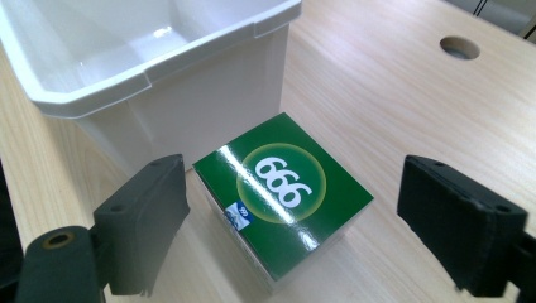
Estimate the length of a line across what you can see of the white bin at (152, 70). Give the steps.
Physical span ≈ 17.5 cm
Edges: (23, 87), (281, 87)
Apparent span = 281 − 23 = 258 px
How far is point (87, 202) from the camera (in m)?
0.242
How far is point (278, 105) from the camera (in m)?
0.270
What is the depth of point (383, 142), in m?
0.280
